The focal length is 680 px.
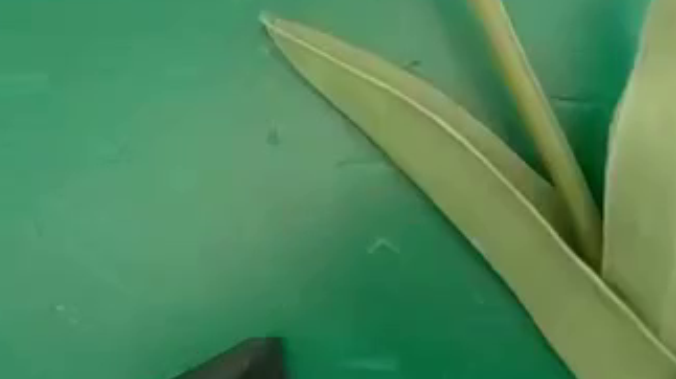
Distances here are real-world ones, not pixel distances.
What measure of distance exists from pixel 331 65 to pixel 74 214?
0.048 metres

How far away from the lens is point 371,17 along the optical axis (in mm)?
113

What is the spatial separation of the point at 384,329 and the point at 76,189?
2.16 inches

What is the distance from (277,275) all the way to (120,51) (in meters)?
0.044

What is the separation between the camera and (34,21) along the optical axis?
0.117 meters

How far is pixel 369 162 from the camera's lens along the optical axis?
11.3cm

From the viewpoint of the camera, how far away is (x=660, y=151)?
100 mm

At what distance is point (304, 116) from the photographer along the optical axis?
0.113 m

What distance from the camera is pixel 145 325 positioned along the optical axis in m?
0.113

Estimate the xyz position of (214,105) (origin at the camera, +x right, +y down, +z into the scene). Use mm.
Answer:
(-20, -13, 114)

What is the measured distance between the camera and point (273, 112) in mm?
114

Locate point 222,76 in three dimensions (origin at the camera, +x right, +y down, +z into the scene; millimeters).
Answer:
(-18, -18, 114)

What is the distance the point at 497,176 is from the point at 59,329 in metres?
0.075

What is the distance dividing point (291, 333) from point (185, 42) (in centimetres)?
5.0

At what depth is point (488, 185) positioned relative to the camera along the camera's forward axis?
0.105m

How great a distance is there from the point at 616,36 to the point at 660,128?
2.0 centimetres

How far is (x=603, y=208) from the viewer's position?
0.105 meters

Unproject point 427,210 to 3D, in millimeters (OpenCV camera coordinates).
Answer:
(15, 4, 112)
